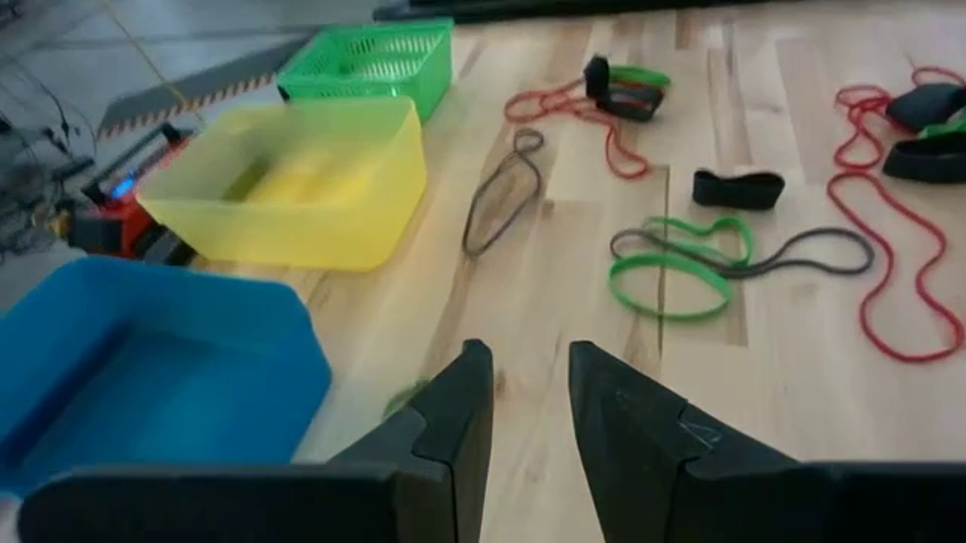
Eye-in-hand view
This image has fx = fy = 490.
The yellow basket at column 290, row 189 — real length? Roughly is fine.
Roughly 0.20 m at its longest.
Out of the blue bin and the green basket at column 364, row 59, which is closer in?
Closer: the blue bin
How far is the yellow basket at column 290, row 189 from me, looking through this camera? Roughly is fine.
Around 0.43 m.
